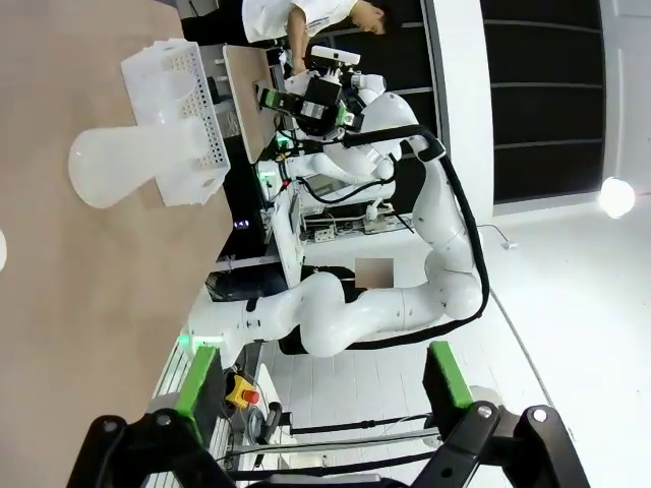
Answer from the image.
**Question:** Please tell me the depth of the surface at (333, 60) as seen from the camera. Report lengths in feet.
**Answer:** 1.7

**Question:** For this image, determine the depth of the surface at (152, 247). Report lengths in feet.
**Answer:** 1.8

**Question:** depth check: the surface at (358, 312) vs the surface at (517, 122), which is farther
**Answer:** surface at (517, 122)

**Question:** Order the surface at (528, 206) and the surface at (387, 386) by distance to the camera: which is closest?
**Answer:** surface at (387, 386)

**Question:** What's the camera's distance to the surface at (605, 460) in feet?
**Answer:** 5.4

